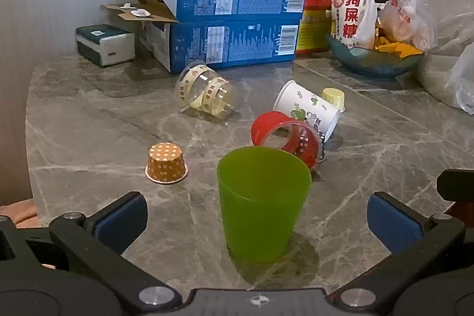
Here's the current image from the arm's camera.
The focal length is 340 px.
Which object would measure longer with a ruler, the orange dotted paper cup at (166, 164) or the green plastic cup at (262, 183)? green plastic cup
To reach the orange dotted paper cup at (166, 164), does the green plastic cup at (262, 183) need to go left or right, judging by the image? left
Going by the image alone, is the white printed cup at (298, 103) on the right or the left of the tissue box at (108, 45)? right
